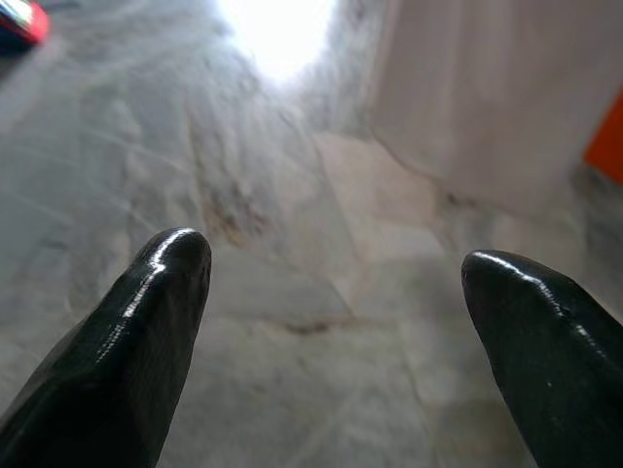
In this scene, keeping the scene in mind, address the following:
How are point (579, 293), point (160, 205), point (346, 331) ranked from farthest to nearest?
point (160, 205), point (346, 331), point (579, 293)

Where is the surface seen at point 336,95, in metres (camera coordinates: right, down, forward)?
(0.062, -0.368, 1.056)

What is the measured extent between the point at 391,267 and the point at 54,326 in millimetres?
713

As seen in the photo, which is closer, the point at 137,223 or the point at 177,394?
the point at 177,394

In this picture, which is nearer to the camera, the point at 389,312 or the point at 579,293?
the point at 579,293

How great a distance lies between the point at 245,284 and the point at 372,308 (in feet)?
0.857

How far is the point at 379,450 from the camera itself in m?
0.626

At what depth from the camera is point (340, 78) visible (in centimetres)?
108.9

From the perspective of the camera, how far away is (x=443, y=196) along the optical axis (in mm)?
871

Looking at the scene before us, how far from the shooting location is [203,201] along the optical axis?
909 mm

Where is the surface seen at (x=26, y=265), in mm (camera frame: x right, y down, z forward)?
(-646, 77, 877)

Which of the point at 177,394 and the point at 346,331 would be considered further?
the point at 346,331

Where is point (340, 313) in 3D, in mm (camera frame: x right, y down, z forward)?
(53, 161, 768)

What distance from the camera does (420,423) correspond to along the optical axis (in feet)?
2.121

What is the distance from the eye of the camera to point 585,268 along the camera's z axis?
78.4cm

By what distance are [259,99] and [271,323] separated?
627 mm

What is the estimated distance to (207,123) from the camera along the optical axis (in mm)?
1045

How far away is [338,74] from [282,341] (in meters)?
0.752

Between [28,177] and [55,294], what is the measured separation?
0.369 m

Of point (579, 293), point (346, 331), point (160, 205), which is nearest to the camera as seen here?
point (579, 293)

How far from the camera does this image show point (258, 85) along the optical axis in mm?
1109

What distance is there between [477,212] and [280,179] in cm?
44.8

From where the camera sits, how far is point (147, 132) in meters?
1.049
